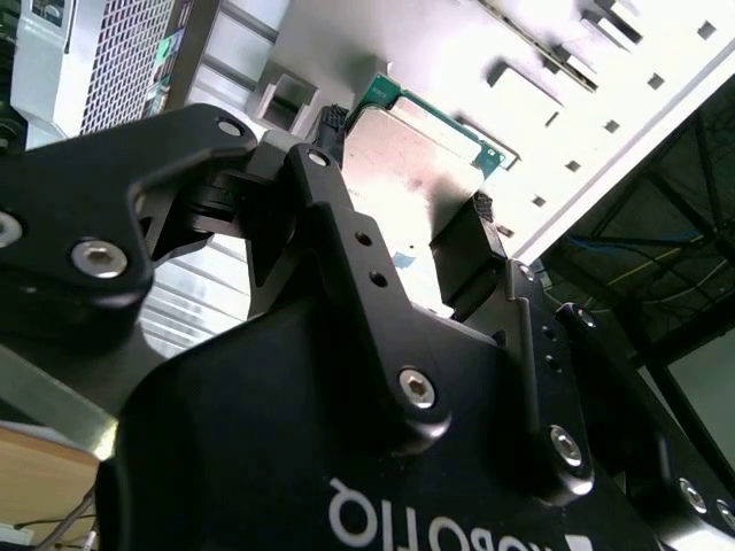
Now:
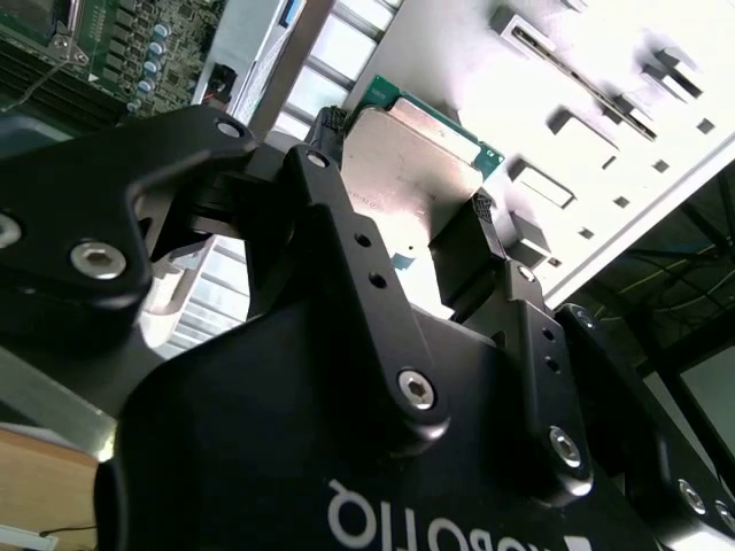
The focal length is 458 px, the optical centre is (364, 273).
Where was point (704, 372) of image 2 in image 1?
[691, 363]
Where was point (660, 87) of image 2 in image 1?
[601, 35]
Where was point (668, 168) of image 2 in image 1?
[619, 128]
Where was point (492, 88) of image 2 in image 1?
[423, 38]
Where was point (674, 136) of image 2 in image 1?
[622, 90]
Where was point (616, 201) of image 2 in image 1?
[567, 165]
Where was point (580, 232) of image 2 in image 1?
[533, 200]
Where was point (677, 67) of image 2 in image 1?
[614, 9]
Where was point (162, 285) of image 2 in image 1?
hidden
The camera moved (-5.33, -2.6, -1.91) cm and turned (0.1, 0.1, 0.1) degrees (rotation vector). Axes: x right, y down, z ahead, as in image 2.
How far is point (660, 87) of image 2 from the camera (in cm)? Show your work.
Match in image 1: (601, 35)
Lens distortion: small
Corrected for the turn = (601, 35) rotated by (-0.1, -0.1, -0.1) degrees = (599, 36)
Shift in x = 599 - 660 = -61 px
Pixels from centre = 599 - 364 = 235 px
Depth = (focal length * move right - pixels from centre * move ahead) / shift = (458 * (-5.33) - 235 * (-1.91)) / (-61) = (-2441.14 - (-448.85)) / (-61) = -1992.29 / (-61) = 32.7 cm
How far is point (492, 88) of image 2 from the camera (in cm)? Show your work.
Match in image 1: (423, 38)
Lens distortion: small
Corrected for the turn = (423, 38) rotated by (-0.1, -0.1, -0.1) degrees = (422, 39)
Shift in x = 422 - 492 = -70 px
Pixels from centre = 422 - 364 = 58 px
Depth = (focal length * move right - pixels from centre * move ahead) / shift = (458 * (-5.33) - 58 * (-1.91)) / (-70) = (-2441.14 - (-110.78)) / (-70) = -2330.36 / (-70) = 33.3 cm
